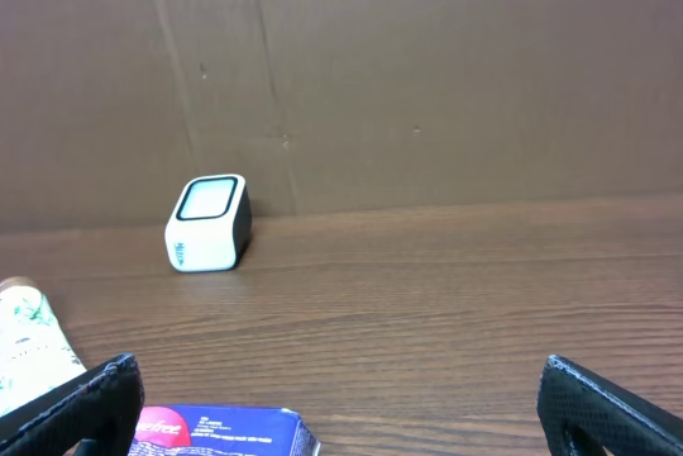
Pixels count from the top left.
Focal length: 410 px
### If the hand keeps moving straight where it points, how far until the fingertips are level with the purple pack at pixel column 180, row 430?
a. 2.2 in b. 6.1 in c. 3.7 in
c

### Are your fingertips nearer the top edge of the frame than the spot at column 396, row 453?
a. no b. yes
b

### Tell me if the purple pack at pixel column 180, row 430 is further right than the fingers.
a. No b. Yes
a

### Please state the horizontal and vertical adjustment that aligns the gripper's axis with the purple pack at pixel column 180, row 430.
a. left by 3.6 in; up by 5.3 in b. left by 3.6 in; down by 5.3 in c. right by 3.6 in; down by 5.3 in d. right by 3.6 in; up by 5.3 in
b

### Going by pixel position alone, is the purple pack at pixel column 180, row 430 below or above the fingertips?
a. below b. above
a

